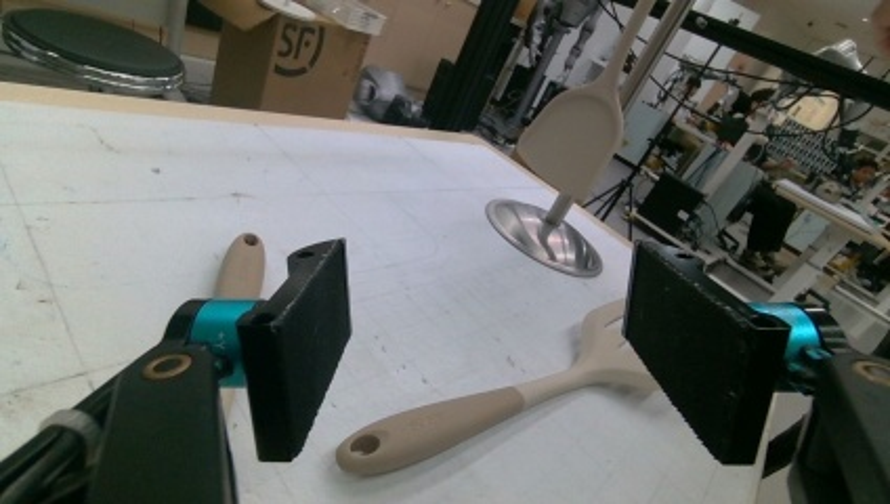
Query: Tell me if the handle at x=418, y=433 is wider than 4.5 centimetres. True or false?
Result: false
Query: Checking: how far is the handle at x=418, y=433 from my camera right now?
Result: about 20.6 centimetres
